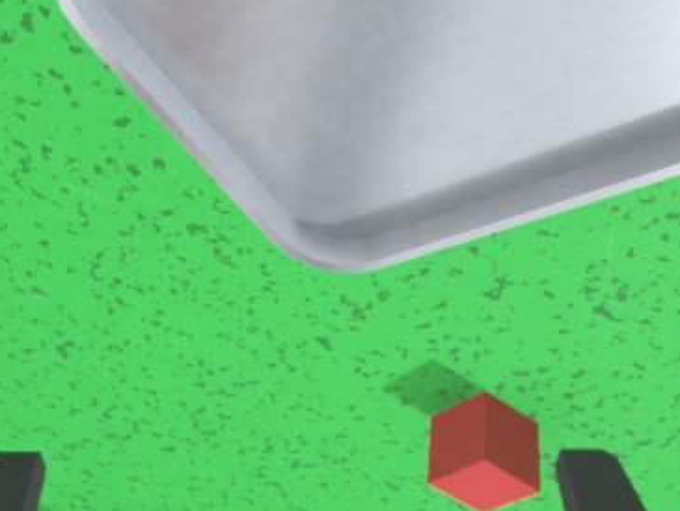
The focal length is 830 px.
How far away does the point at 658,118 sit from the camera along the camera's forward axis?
189 millimetres

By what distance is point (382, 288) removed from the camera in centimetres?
25.1

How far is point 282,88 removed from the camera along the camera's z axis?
19.6 centimetres

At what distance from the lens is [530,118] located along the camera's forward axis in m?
0.19

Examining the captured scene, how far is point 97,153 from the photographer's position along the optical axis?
0.737ft

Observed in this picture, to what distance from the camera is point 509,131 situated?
0.20m

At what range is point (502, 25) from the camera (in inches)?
6.93

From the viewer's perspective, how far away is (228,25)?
18.5 centimetres
